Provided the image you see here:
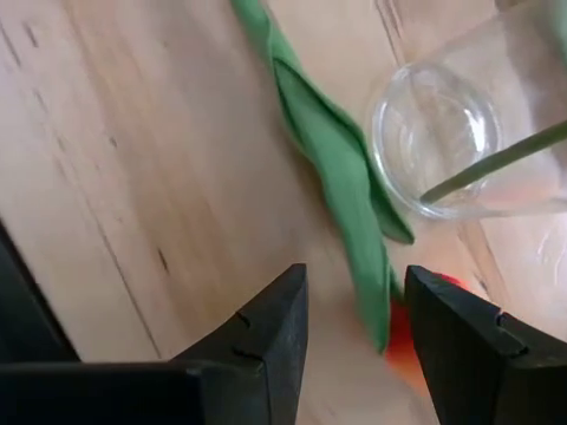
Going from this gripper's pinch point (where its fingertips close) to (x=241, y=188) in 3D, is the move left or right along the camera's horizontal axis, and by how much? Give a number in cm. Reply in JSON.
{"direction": "left", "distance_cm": 3.6}

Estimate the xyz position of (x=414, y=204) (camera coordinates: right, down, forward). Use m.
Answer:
(0.048, -0.003, 0.135)

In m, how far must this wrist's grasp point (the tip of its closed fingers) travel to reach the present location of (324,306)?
0.026

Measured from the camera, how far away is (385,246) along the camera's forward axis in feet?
0.434

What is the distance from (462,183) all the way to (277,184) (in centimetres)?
6.5

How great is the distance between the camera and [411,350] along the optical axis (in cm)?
11.7

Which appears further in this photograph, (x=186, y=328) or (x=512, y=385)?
(x=186, y=328)

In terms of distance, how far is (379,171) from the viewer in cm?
13.2

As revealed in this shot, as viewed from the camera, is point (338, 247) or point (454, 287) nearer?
point (454, 287)

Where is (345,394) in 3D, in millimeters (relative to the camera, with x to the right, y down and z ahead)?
(21, 63, 129)

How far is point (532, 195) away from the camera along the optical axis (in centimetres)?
14.6

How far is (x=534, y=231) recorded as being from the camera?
0.479 ft

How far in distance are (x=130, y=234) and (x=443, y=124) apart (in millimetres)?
114

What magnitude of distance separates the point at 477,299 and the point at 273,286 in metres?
0.045

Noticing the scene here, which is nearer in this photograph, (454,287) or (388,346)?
(454,287)

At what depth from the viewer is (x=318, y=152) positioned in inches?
4.67

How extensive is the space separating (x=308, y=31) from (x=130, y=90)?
0.060 metres

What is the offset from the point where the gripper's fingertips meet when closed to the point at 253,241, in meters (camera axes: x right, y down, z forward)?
(-0.032, -0.009, 0.016)

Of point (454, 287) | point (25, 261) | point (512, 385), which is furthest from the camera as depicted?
point (25, 261)

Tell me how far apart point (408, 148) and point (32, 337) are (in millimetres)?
129

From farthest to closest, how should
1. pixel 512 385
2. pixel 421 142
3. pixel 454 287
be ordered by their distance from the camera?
pixel 421 142, pixel 454 287, pixel 512 385

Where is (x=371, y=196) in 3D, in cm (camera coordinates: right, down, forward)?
(3.1, -0.6, 13.0)

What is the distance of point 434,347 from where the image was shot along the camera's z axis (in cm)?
8.0

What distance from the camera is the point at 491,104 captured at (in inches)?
5.62

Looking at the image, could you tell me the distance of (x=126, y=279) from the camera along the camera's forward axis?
11.6 centimetres

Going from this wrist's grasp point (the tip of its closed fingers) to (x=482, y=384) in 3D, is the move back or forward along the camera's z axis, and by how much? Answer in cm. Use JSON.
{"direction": "back", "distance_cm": 4.6}
